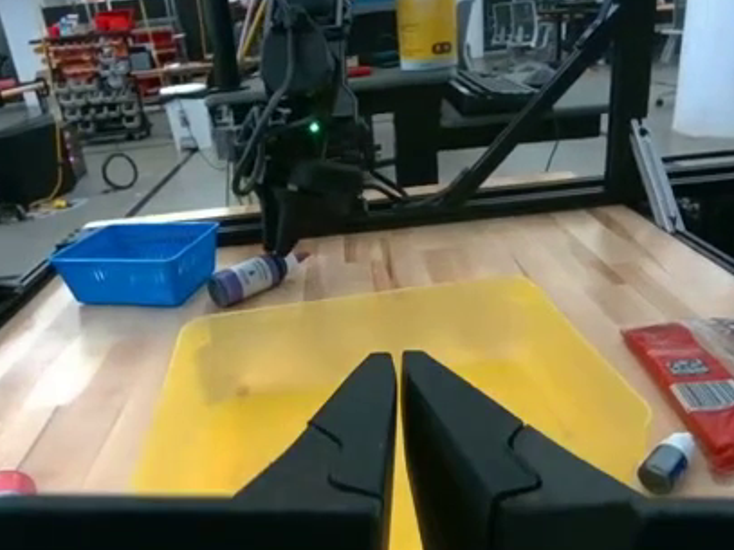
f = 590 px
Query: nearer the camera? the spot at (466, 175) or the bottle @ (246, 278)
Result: Pretty sure it's the bottle @ (246, 278).
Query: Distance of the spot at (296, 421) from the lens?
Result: That's 40.8 centimetres.
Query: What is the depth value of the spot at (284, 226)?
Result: Close to 57.7 centimetres.
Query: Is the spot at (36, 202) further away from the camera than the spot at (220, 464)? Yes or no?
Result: Yes.
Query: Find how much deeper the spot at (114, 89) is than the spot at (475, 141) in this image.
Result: 315.1 centimetres, approximately.
